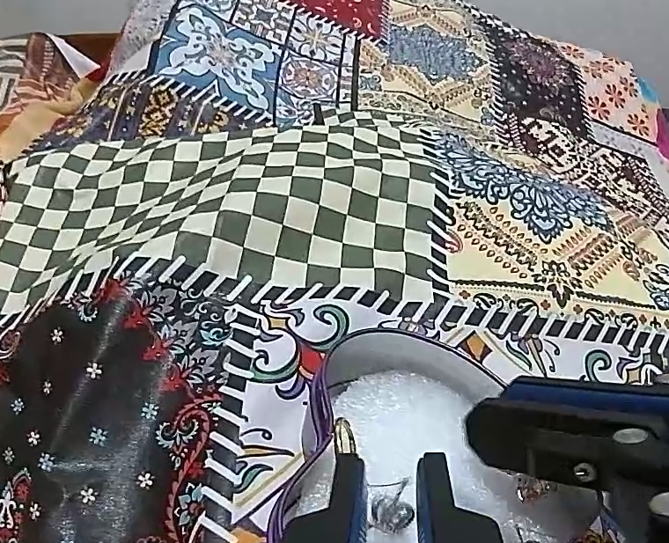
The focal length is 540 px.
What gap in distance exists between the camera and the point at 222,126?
0.45m

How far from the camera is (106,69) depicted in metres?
0.55

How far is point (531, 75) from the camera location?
2.097 feet

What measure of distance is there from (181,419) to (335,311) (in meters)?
0.07

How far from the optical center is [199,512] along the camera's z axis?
0.15 m

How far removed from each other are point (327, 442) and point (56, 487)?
99 millimetres

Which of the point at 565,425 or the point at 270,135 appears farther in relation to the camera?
the point at 270,135

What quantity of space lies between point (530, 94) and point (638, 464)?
24.40 inches

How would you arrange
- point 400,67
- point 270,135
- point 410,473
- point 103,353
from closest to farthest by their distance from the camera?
1. point 410,473
2. point 103,353
3. point 270,135
4. point 400,67

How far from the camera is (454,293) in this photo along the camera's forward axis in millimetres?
238

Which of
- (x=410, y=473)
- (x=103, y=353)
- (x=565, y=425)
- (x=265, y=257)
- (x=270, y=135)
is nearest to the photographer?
(x=565, y=425)

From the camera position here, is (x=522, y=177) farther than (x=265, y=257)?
Yes

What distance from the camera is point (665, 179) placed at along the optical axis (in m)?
0.62

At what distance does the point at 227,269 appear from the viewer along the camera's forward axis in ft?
0.73

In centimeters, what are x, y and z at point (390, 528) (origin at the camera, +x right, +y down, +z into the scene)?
(1.4, 7.0, 13.5)

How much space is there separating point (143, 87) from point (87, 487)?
0.36 meters

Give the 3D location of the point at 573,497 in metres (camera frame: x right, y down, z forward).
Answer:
(0.072, 0.068, 0.143)

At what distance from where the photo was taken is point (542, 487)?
0.486 ft

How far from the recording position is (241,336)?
0.20 metres

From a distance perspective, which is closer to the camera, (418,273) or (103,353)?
(103,353)

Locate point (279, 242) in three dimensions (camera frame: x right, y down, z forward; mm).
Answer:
(-24, -13, 237)

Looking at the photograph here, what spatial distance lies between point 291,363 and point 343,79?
43.3cm

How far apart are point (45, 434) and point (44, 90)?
2.523 feet
